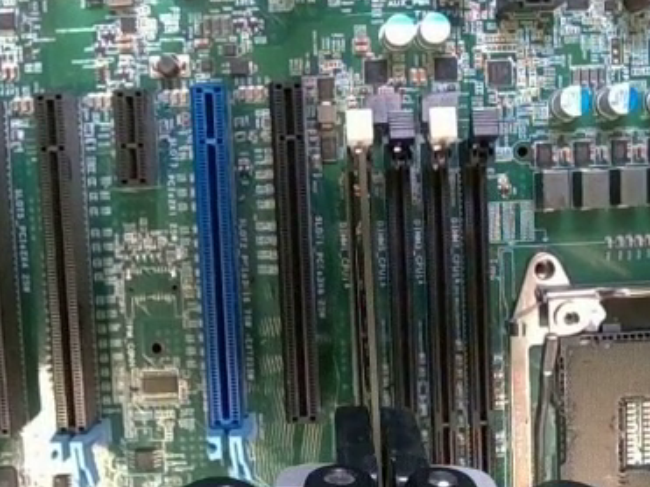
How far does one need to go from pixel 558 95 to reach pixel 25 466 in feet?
0.59

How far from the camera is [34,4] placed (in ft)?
0.61

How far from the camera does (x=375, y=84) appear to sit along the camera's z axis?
0.616 feet

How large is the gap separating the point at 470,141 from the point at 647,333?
0.245 ft

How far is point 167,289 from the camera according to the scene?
191 millimetres

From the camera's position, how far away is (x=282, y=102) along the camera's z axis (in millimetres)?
181

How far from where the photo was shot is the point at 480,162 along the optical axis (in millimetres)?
179

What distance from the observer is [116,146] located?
181 mm

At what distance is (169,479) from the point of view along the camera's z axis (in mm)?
195

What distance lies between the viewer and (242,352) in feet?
0.62

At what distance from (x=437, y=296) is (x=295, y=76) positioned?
0.07 metres

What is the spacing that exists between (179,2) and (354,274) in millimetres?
88

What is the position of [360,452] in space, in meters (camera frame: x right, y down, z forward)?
(0.006, 0.038, 0.127)

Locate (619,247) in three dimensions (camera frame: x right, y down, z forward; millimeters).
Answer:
(82, 1, 191)

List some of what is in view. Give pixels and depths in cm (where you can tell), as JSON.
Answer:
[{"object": "motherboard", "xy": [167, 316], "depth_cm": 19.2}, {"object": "ram", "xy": [372, 335]}]
